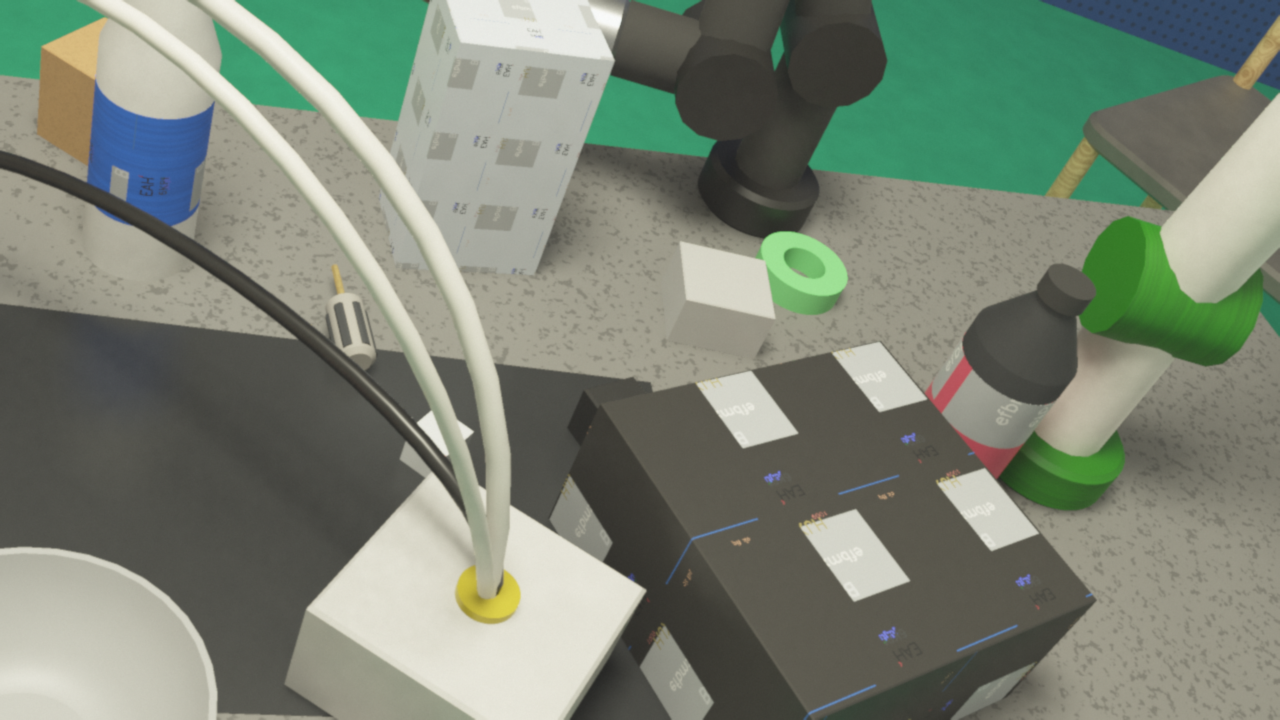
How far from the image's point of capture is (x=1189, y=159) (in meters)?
1.80

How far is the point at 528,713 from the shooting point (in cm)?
60.4

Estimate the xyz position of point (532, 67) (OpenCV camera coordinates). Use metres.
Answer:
(-0.060, -0.164, 0.786)

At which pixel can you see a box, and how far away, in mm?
[496, 126], 810 mm

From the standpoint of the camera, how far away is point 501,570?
24.60 inches

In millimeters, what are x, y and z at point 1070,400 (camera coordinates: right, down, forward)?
(271, 25, 883)

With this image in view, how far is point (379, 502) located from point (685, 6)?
2033 mm

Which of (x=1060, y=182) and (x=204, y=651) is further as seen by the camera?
(x=1060, y=182)

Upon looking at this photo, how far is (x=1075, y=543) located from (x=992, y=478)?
0.17 m

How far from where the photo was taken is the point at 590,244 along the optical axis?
3.121 ft

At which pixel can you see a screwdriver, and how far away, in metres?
(350, 325), 0.792 metres

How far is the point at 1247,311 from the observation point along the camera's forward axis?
2.680 ft

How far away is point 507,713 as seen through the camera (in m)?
0.60

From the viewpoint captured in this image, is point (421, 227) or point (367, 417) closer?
point (421, 227)

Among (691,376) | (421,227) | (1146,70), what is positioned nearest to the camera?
(421,227)

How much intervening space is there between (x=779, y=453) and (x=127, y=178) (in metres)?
0.37

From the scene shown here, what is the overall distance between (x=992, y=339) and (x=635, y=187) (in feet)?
1.02

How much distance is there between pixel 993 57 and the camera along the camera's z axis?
290.3cm

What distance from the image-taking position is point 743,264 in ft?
3.04
